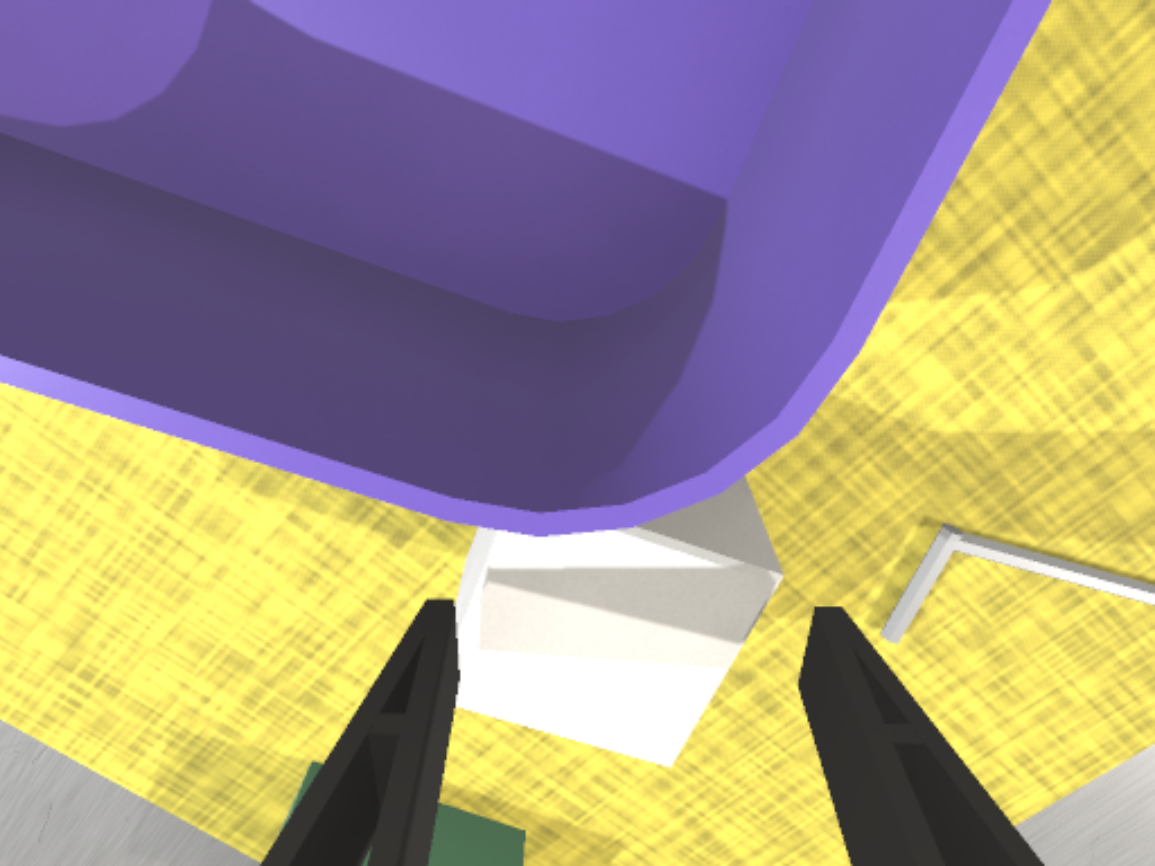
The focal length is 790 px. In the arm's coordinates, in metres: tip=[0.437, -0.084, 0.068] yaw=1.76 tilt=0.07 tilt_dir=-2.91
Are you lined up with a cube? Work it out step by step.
Cube: at (614, 623)
Going straight down, the gripper lands at: (629, 616)
Offset right in the picture ≈ -0.002 m
Offset up in the picture ≈ -0.002 m
Picture right, in the arm's axes = (cos(yaw), sin(yaw)) = (cos(1.76), sin(1.76)) = (-0.188, 0.982)
Picture up, in the arm's axes = (-sin(yaw), cos(yaw)) = (-0.982, -0.188)
Move = offset right * picture right + offset up * picture up = -0.002 * (-0.188, 0.982) + (-0.002) * (-0.982, -0.188) = (0.002, -0.002) m
Goal = tip + move = (0.437, -0.084) + (0.002, -0.002) = (0.439, -0.086) m
Length of the move = sqrt(0.002^2 + (-0.002)^2) = 0.003 m
Lined up (within 0.02 m)? 0.003 < 0.02, so yes
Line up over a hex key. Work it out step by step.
Hex key: at (1009, 558)
Going straight down, the gripper lands at: (629, 616)
Offset right in the picture ≈ 0.088 m
Offset up in the picture ≈ -0.015 m (measured parallel to the ground, though from here the point appears above the landing spot)
Picture right, in the arm's axes = (cos(yaw), sin(yaw)) = (cos(1.76), sin(1.76)) = (-0.188, 0.982)
Picture up, in the arm's axes = (-sin(yaw), cos(yaw)) = (-0.982, -0.188)
Move = offset right * picture right + offset up * picture up = 0.088 * (-0.188, 0.982) + (-0.015) * (-0.982, -0.188) = (-0.002, 0.089) m
Goal = tip + move = (0.437, -0.084) + (-0.002, 0.089) = (0.435, 0.005) m
Length of the move = sqrt((-0.002)^2 + 0.089^2) = 0.089 m
Lined up already (within 0.02 m)? 0.089 >= 0.02, so no
